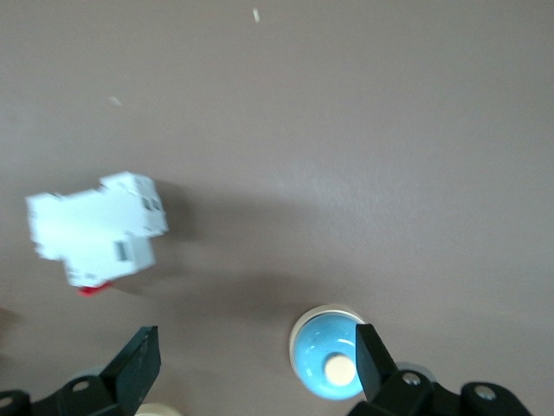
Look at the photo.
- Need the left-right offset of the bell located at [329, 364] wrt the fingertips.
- Estimate: 0.045 meters right.
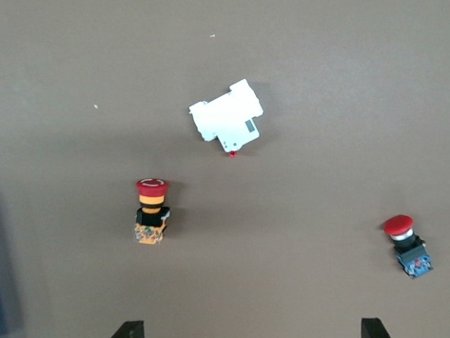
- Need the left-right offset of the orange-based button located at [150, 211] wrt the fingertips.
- Estimate: 0.142 meters left.
